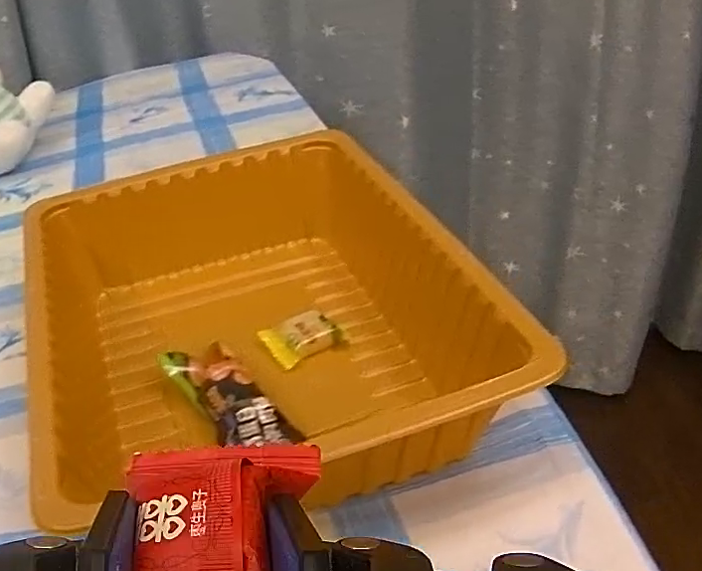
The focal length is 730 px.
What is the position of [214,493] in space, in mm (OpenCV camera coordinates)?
(-24, 38, 130)

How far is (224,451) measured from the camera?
0.463ft

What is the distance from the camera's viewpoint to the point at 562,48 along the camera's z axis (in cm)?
106.8

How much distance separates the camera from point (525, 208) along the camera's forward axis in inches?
48.58

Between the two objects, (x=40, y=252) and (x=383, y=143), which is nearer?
(x=40, y=252)

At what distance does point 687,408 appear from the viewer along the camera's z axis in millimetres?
1366

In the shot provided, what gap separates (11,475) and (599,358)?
119.8 cm

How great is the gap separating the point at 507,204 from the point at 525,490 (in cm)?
96.2

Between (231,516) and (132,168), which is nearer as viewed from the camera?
(231,516)

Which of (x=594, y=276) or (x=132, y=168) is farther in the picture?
(x=594, y=276)

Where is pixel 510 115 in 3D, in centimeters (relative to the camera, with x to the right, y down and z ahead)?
(25.9, -26.7, 115.2)

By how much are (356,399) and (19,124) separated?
408 millimetres

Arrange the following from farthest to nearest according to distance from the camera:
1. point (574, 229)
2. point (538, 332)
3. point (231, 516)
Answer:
1. point (574, 229)
2. point (538, 332)
3. point (231, 516)

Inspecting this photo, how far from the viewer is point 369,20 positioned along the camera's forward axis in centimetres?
92.4

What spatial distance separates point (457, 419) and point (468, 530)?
59 millimetres

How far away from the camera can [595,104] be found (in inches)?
43.41

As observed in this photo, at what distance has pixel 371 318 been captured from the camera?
0.425 m

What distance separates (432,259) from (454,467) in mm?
102

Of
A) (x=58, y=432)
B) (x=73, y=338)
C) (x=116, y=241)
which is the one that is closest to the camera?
(x=58, y=432)

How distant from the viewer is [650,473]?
4.100ft

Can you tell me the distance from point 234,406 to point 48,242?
0.164 meters

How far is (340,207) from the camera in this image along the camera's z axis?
0.471 metres

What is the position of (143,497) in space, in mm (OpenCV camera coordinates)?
(-37, 39, 129)
